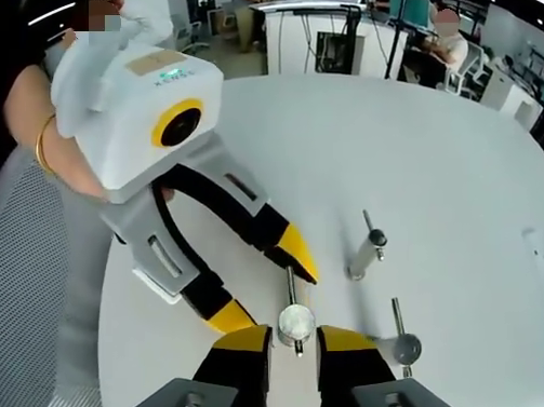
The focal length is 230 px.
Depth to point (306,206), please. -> approximately 23.1 centimetres
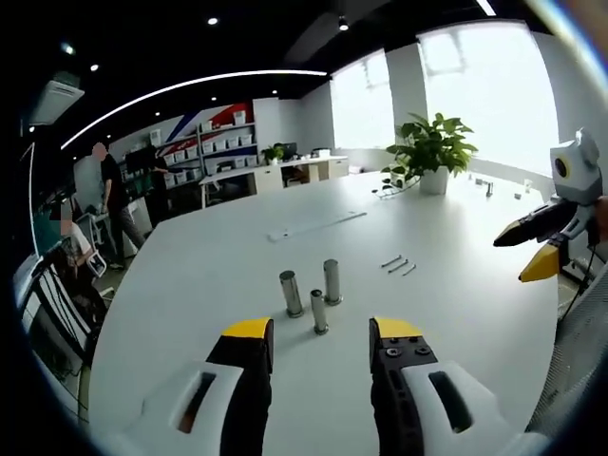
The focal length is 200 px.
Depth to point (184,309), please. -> approximately 26.4 centimetres
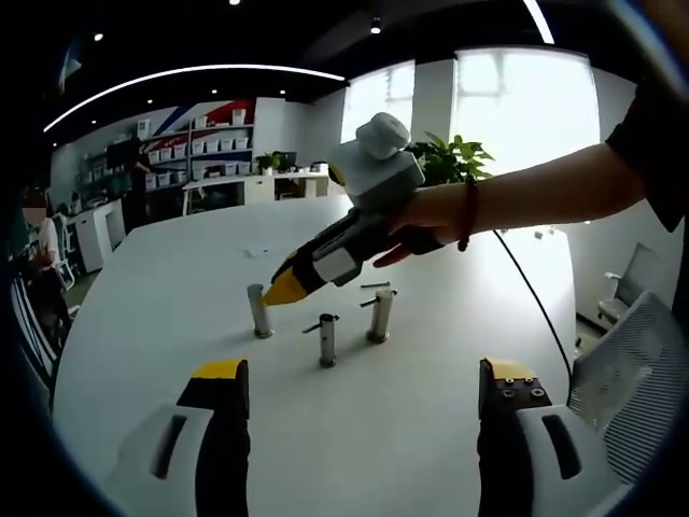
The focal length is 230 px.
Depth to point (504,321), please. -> approximately 30.3 centimetres
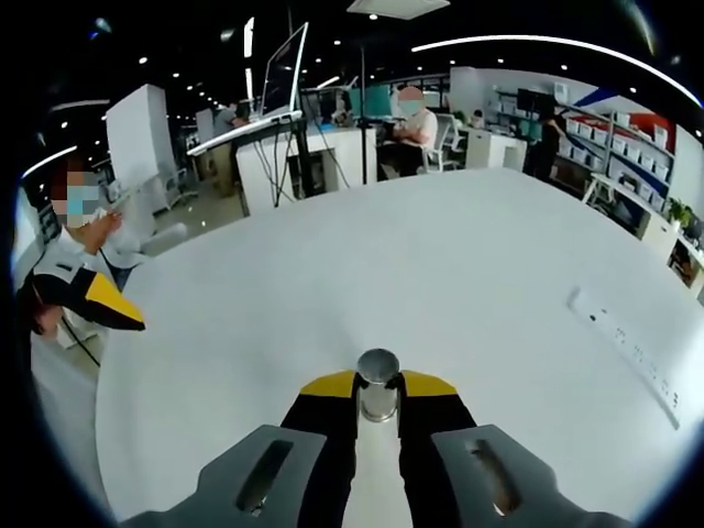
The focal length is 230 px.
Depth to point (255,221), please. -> approximately 37.7 centimetres
